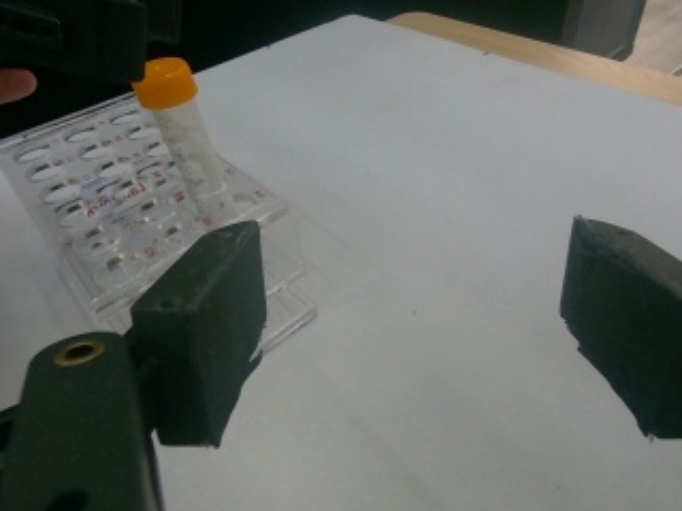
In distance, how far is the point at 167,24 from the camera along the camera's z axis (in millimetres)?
186

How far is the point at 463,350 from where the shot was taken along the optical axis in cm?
21.0

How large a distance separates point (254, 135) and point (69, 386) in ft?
1.097

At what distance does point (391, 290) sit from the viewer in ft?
0.794

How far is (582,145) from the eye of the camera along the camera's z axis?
312 millimetres

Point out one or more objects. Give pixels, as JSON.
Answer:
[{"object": "clear rack", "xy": [116, 218]}]

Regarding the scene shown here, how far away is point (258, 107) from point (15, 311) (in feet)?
0.784

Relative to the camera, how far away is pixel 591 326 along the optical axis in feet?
0.262

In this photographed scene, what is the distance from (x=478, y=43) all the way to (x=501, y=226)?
1.097ft

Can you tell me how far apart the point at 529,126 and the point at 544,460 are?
0.253 meters

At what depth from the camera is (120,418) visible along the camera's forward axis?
0.058m

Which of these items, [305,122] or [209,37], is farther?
[209,37]

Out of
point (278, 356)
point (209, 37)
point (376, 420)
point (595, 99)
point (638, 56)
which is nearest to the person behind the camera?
point (376, 420)

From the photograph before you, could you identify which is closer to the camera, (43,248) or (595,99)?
(43,248)

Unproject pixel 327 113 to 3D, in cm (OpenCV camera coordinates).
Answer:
(-1.1, -11.8, 38.8)

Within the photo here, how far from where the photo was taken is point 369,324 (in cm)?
22.8

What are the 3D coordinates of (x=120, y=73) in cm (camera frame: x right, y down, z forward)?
(-6.6, -5.5, 14.4)

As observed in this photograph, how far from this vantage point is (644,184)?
276mm
